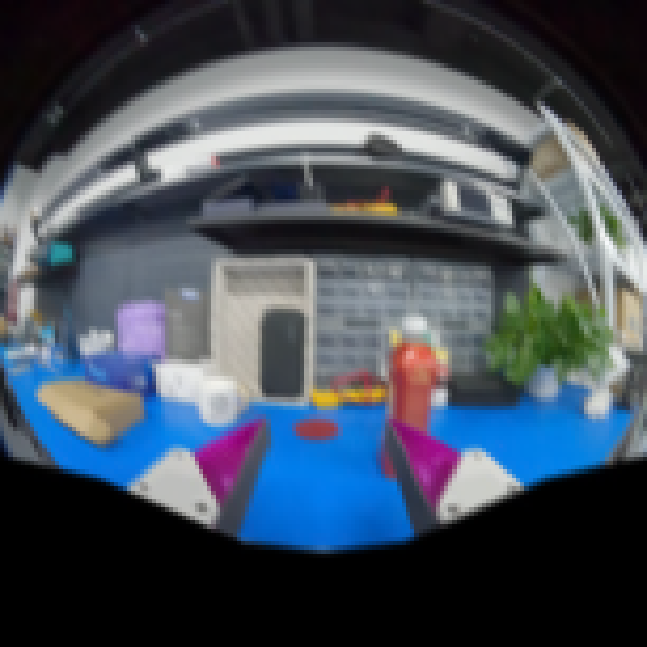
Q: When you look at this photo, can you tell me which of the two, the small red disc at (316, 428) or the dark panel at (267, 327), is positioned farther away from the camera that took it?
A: dark panel
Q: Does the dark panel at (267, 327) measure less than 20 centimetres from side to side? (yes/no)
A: Yes.
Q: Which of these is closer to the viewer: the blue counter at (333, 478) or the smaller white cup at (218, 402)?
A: blue counter
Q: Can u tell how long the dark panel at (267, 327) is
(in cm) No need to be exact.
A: 22
